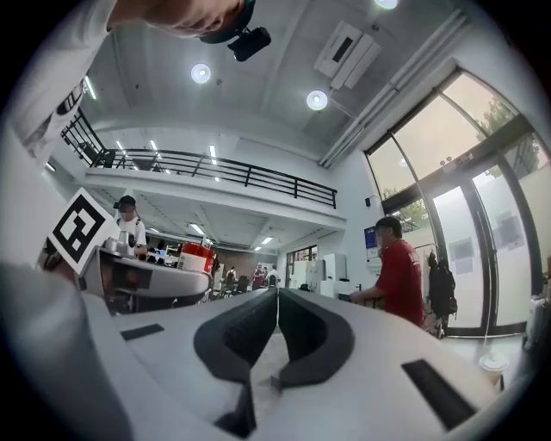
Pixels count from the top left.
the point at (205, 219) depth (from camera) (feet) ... 12.5
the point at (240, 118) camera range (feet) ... 11.6
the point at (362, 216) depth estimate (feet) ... 9.2
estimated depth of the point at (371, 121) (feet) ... 8.2
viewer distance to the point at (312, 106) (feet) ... 8.7
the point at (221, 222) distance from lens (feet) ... 13.5
